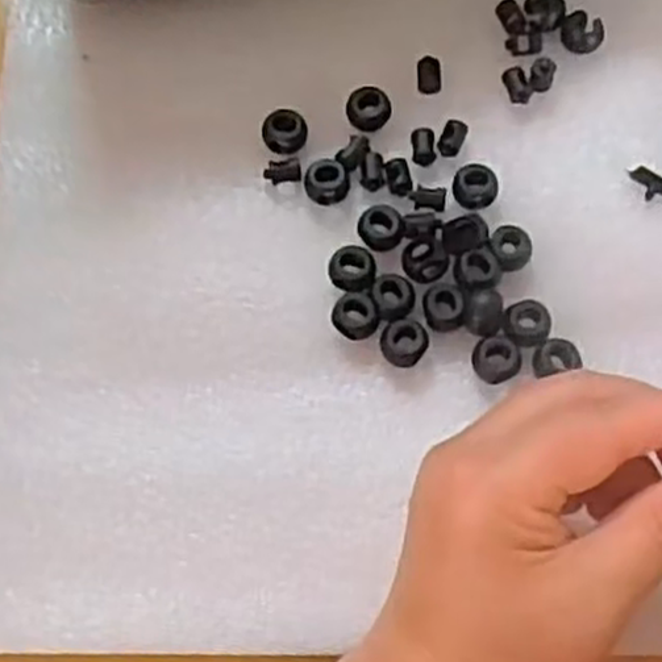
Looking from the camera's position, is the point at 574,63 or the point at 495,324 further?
the point at 574,63

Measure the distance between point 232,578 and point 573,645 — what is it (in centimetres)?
12.6

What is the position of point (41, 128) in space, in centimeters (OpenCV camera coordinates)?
(-11.8, -8.3, 41.0)

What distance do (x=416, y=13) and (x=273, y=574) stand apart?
0.24m

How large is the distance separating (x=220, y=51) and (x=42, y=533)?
20.6 cm

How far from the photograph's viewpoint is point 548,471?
28.1 cm

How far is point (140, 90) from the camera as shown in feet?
1.35

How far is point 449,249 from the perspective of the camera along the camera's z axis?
0.38 meters

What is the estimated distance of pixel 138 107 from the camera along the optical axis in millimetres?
410

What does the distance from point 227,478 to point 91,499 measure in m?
0.05

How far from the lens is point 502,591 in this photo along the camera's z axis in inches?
10.94

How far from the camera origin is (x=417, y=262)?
379 mm

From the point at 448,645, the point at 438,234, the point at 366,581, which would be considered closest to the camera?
the point at 448,645

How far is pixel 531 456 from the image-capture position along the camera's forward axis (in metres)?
0.28

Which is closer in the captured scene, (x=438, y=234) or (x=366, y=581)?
(x=366, y=581)

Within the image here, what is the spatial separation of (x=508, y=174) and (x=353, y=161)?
6.3 centimetres

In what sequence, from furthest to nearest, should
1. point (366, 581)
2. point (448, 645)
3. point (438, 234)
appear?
point (438, 234), point (366, 581), point (448, 645)

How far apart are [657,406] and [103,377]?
0.651 ft

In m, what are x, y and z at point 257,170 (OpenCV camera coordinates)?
(-0.029, -0.064, 0.400)

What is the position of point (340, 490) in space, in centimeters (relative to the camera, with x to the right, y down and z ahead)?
(0.3, 5.7, 35.8)

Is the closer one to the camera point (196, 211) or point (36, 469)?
point (36, 469)

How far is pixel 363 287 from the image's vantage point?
0.38 metres

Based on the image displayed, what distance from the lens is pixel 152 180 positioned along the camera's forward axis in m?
0.40
